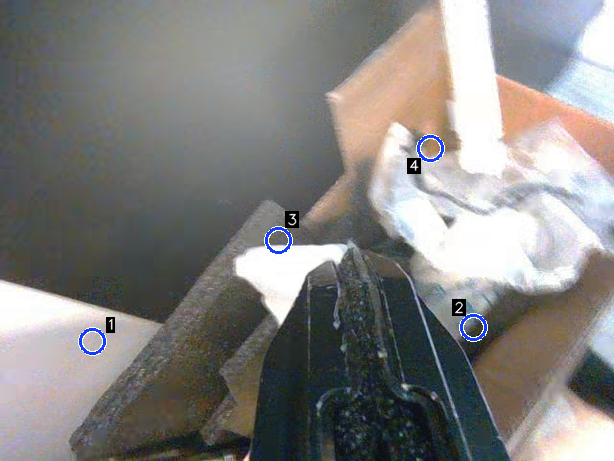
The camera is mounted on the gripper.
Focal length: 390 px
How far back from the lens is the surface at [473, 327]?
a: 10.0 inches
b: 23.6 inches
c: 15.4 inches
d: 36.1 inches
c
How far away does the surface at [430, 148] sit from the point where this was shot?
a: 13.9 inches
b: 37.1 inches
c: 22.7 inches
a
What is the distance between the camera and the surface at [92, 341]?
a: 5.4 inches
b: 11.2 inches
b
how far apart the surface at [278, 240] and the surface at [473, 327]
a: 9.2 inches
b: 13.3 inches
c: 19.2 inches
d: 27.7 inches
a
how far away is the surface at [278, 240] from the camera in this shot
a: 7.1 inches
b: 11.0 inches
b
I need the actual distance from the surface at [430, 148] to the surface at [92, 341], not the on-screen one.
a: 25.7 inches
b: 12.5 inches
b
